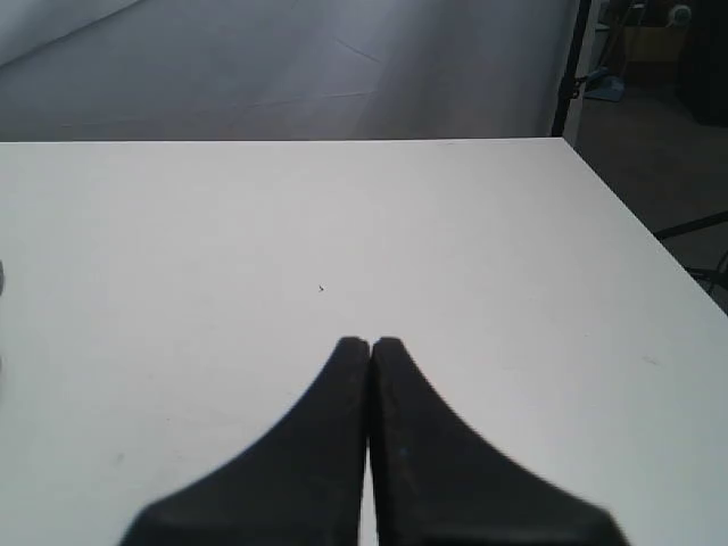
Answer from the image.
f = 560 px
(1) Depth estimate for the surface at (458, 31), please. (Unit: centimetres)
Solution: 102
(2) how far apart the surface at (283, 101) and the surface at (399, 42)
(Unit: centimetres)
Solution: 24
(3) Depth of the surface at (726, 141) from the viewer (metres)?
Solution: 2.47
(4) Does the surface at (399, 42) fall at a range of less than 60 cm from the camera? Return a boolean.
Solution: false
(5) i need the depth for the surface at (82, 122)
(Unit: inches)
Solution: 42
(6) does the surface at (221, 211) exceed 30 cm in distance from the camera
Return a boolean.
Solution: true
